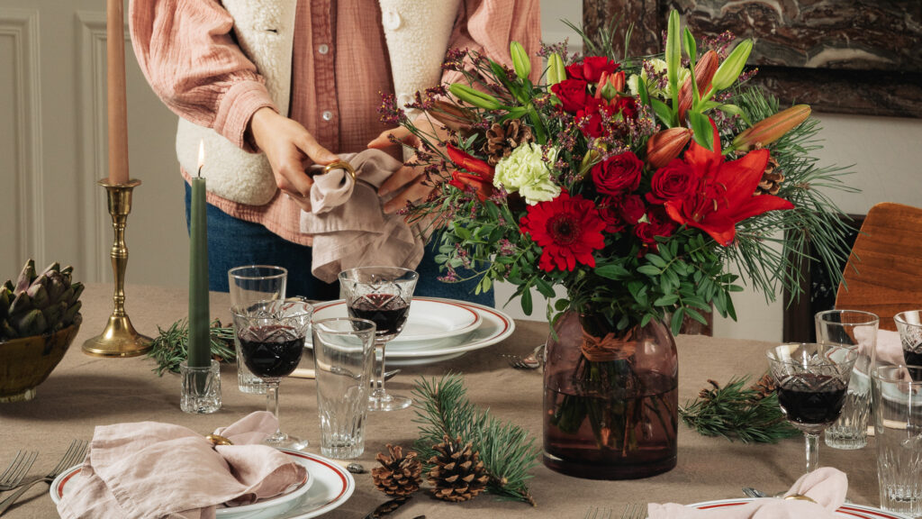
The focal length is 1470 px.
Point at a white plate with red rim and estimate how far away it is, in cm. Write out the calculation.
Pixel: (281, 507)
Edge pixels: (51, 493), (353, 490)
Size in pixels = √((353 − 51)² + (493 − 490)²) = 302 px
True size ≈ 28.5 cm
Distance = focal length × true size / size in pixels = 1470 × 28.5 / 302 = 138.7 cm
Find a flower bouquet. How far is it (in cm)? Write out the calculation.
Pixel: (619, 219)
Edge pixels: (592, 45), (659, 470)
Size in pixels = √((659 − 592)² + (470 − 45)²) = 430 px
True size ≈ 42.4 cm
Distance = focal length × true size / size in pixels = 1470 × 42.4 / 430 = 144.9 cm
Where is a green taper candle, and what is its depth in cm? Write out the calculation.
Pixel: (199, 273)
Edge pixels: (199, 144), (199, 366)
Size in pixels = 366 − 144 = 222 px
True size ≈ 25.4 cm
Distance = focal length × true size / size in pixels = 1470 × 25.4 / 222 = 168.2 cm
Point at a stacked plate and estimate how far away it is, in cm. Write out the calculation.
Pixel: (437, 330)
Edge pixels: (313, 319), (512, 330)
Size in pixels = √((512 − 313)² + (330 − 319)²) = 199 px
True size ≈ 26.3 cm
Distance = focal length × true size / size in pixels = 1470 × 26.3 / 199 = 194.3 cm
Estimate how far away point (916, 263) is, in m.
2.213
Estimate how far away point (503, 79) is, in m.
1.464
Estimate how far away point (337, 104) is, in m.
2.284
